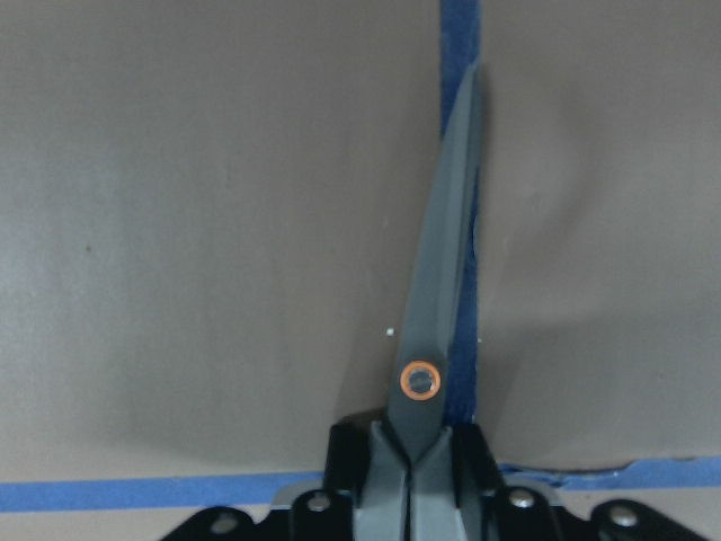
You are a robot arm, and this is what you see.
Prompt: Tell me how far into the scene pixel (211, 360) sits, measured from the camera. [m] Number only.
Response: 0.147

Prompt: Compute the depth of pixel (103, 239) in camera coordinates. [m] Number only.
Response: 0.141

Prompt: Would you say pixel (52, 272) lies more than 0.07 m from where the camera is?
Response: Yes

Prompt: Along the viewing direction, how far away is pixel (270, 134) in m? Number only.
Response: 0.136

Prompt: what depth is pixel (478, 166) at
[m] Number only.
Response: 0.137

